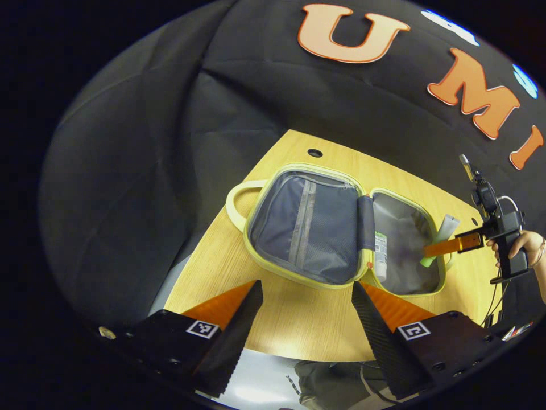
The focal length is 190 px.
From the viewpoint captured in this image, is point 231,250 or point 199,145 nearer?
point 231,250

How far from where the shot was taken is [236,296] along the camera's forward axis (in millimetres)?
115

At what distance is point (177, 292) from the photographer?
25.0 centimetres

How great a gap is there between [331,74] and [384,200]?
1.597 feet

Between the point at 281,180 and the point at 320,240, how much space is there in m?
0.184

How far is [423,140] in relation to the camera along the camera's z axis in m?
0.466

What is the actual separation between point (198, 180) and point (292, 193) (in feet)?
1.922

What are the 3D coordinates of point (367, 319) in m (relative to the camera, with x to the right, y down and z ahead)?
(0.057, 0.085, 0.084)

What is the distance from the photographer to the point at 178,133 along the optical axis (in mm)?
585

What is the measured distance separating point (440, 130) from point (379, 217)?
0.458 m

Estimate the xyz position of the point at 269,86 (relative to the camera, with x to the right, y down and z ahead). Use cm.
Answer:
(-4.0, -48.8, 53.9)

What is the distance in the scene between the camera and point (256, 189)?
0.455 meters

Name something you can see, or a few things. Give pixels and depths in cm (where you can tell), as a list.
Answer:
- small pale-yellow suitcase [241, 196]: 43.8 cm
- held tube [442, 233]

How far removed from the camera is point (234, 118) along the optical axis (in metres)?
0.661

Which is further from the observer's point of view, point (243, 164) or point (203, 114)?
point (243, 164)

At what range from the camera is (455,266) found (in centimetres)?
32.3

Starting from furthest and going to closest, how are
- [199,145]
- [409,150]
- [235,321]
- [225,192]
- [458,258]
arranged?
1. [225,192]
2. [199,145]
3. [409,150]
4. [458,258]
5. [235,321]

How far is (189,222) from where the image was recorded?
0.943 m
